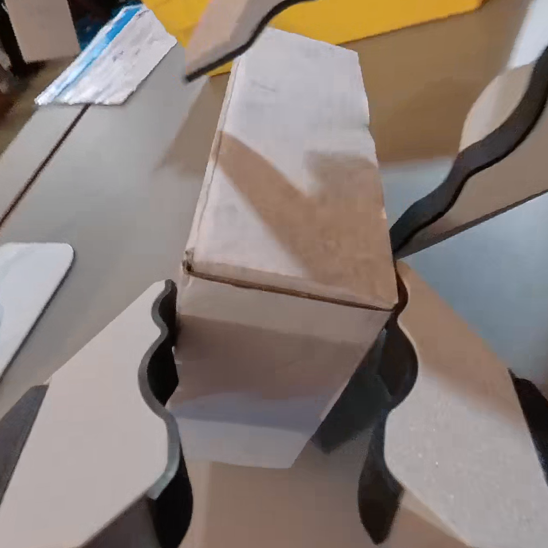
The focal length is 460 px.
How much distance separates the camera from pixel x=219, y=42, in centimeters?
13.1 cm
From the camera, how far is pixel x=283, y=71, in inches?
7.2 in
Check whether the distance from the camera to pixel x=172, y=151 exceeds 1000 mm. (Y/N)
N
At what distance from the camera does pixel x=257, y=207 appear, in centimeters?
12.3 cm
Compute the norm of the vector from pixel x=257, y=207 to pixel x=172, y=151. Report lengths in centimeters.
34.4 cm
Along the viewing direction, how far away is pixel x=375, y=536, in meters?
0.073 m
